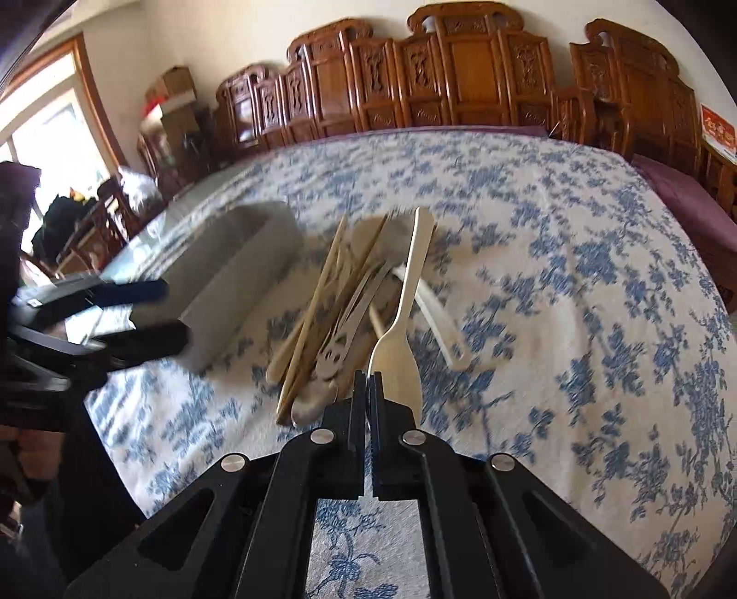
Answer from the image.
**Question:** Using depth, how far is point (168, 165) from point (201, 248)?
**Answer:** Approx. 1900 millimetres

**Question:** What is the distance between the camera and point (235, 242)?
**Answer:** Approx. 356 millimetres

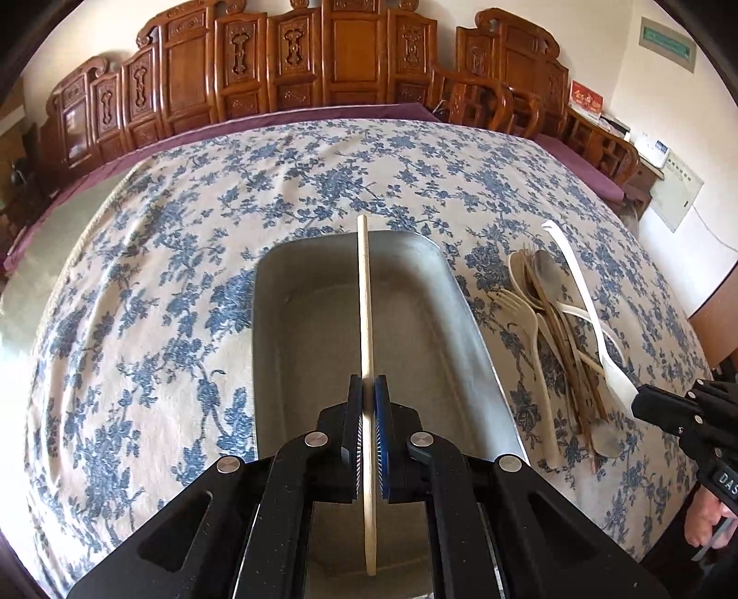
**Question:** Using depth, how far is point (201, 426) from point (315, 304)?
**Answer:** Approx. 125 millimetres

**Question:** What is the distance between the camera and point (257, 162)?
**Answer:** Approx. 363 millimetres

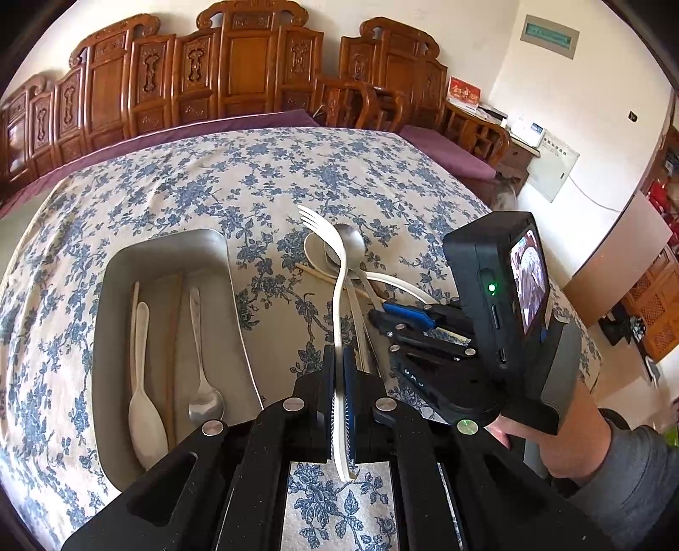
**Question:** Using depth, how far is point (552, 259) from point (505, 98)?
**Answer:** Approx. 1237 millimetres

**Question:** What is the distance between the camera and point (500, 186)?
**Answer:** Approx. 1398 millimetres

